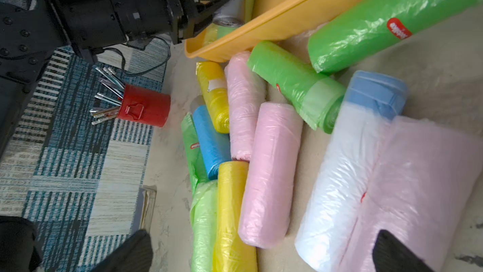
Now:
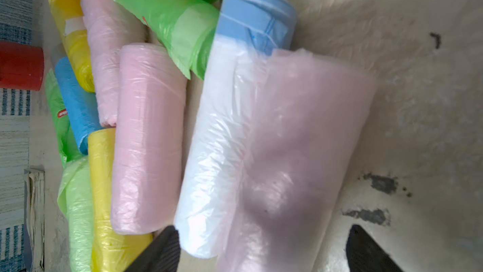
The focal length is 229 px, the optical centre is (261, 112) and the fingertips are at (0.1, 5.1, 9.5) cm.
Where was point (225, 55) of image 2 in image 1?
[355, 117]
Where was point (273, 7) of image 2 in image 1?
[395, 87]
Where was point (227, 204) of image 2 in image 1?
[347, 230]
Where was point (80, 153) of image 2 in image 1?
[207, 178]
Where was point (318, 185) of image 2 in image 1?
[440, 221]
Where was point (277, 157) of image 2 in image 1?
[405, 193]
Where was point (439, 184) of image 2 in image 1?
out of view
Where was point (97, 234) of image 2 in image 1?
[221, 244]
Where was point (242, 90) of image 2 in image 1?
[368, 142]
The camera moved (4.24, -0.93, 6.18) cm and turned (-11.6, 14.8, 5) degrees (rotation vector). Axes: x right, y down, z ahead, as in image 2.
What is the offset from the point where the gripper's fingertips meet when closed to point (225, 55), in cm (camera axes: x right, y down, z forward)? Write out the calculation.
Match in image 1: (355, 117)
Lens distortion: small
Corrected for the turn = (355, 117) rotated by (11.6, -14.8, -5) degrees = (290, 66)
Parallax in x = 290 − 225 = 65 px
Pixels from centre = 290 − 261 = 29 px
Depth = (focal length × move right − pixels from centre × move ahead) / parallax = (229 × 4.24 − 29 × 6.18) / 65 = (970.96 − 179.22) / 65 = 791.74 / 65 = 12.2 cm
Right of the camera ≈ -1.9 cm
Down from the camera ≈ -2.8 cm
From the fingertips = (right, down, depth) − fingertips = (-1.9, -2.8, 12.2) − (0.1, 5.1, 9.5) = (-2.0, -7.9, 2.7) cm
Would the fingertips close on that exact spot? no
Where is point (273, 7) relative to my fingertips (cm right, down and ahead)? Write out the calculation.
Match in image 1: (395, 87)
Lens distortion: small
Corrected for the turn = (395, 87) rotated by (11.6, -14.8, -5) degrees = (324, 35)
Parallax in x = 324 − 273 = 51 px
Pixels from centre = 324 − 261 = 63 px
Depth = (focal length × move right − pixels from centre × move ahead) / parallax = (229 × 4.24 − 63 × 6.18) / 51 = (970.96 − 389.34) / 51 = 581.62 / 51 = 11.4 cm
Right of the camera ≈ 0.6 cm
Down from the camera ≈ -4.8 cm
From the fingertips = (right, down, depth) − fingertips = (0.6, -4.8, 11.4) − (0.1, 5.1, 9.5) = (0.5, -9.9, 1.9) cm
Would the fingertips close on that exact spot? no
